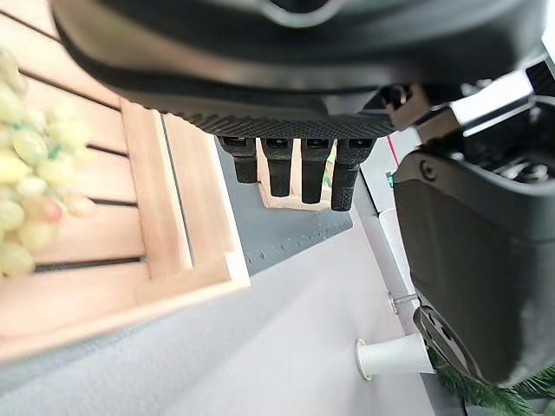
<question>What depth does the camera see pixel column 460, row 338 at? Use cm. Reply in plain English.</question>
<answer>About 7.4 cm from the camera.</answer>
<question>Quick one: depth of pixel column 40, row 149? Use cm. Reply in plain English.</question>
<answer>Roughly 21.1 cm from the viewpoint.</answer>
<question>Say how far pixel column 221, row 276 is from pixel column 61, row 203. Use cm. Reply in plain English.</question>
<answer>Looks like 15.7 cm.</answer>
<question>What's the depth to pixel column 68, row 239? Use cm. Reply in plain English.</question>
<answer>Estimated at 23.9 cm.</answer>
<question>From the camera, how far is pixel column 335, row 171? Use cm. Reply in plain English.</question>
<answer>Roughly 16.1 cm from the viewpoint.</answer>
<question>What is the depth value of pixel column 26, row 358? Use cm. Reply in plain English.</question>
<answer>Approximately 20.3 cm.</answer>
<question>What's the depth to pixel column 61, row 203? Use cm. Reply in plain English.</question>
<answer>23.2 cm.</answer>
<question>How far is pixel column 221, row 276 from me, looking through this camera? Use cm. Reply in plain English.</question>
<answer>That's 22.4 cm.</answer>
